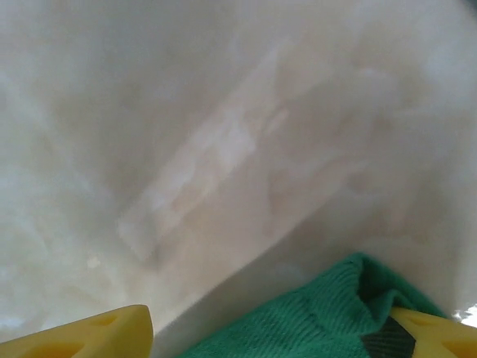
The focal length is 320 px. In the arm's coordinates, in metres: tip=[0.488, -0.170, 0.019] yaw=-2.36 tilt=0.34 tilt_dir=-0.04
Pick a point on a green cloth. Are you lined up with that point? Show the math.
Green cloth: at (298, 342)
Going straight down, the gripper lands at: (266, 314)
Error right in the picture ≈ 0.010 m
Error up in the picture ≈ -0.007 m
Picture right, in the arm's axes = (cos(yaw), sin(yaw)) = (cos(-2.36), sin(-2.36)) = (-0.710, -0.704)
Picture up, in the arm's axes = (-sin(yaw), cos(yaw)) = (0.704, -0.710)
Move = error right × picture right + error up × picture up = 0.010 × (-0.710, -0.704) + (-0.007) × (0.704, -0.710) = (-0.012, -0.002) m
New position = tip + move = (0.488, -0.170) + (-0.012, -0.002) = (0.476, -0.172) m
Length of the move = √((-0.012)² + (-0.002)²) = 0.012 m
Lined up (within 0.02 m)? 0.012 < 0.02, so yes
